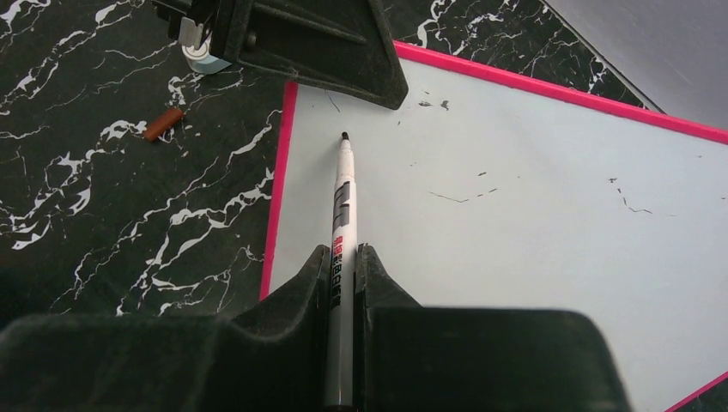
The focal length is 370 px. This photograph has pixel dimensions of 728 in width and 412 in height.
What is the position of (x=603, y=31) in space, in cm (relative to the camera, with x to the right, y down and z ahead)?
(32.5, -24.2, 49.9)

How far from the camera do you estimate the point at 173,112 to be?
36.7 centimetres

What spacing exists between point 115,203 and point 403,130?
303 mm

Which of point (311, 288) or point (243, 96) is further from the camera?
point (243, 96)

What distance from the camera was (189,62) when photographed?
0.37 meters

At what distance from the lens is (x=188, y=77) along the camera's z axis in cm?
38.3

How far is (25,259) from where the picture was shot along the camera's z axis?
32.8cm

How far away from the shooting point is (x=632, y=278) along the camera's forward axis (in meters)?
0.26

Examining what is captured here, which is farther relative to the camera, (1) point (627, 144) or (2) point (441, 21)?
(2) point (441, 21)

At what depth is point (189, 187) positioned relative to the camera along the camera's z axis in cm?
36.7

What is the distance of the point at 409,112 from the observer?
188 mm

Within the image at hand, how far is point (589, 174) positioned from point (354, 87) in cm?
14.0

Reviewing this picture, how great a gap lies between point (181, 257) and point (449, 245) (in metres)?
0.26

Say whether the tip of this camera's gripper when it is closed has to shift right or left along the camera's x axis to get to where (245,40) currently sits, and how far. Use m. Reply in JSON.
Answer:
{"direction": "left", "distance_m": 0.036}

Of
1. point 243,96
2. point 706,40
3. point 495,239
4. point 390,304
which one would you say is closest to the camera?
point 390,304

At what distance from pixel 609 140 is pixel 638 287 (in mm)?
134

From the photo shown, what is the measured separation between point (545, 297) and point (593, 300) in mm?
38

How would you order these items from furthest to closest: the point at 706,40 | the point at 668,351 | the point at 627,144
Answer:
the point at 706,40 > the point at 668,351 > the point at 627,144

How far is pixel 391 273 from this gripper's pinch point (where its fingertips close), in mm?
114

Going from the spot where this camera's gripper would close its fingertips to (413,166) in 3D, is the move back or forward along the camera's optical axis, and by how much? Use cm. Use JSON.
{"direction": "forward", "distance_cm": 5.7}

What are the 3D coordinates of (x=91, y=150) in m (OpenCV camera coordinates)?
(-0.262, -0.057, 0.353)

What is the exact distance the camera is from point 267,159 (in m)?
0.39

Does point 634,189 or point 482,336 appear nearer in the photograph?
point 482,336

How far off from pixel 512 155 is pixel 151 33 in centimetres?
38.4

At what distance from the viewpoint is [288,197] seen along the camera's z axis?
21.8cm

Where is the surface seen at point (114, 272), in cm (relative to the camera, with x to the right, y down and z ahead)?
(-23.1, 5.8, 34.1)

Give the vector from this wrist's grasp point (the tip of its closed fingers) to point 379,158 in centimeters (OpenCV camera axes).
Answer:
(1.6, -4.6, 5.4)
